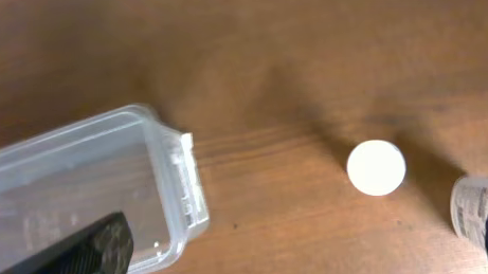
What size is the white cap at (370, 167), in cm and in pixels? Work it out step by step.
Real size ≈ 3.6 cm
Opposite edges: (347, 167), (404, 167)
Size in pixels = 404 - 347 = 57 px
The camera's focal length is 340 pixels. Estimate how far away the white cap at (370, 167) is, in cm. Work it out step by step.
Distance from the camera = focal length × real size / size in pixels = 340 × 3.6 / 57 = 21.5 cm
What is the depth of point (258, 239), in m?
0.35
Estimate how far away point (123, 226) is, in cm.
9.2
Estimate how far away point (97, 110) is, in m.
0.40
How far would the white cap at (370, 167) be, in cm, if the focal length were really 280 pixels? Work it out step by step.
Distance from the camera = focal length × real size / size in pixels = 280 × 3.6 / 57 = 17.7 cm
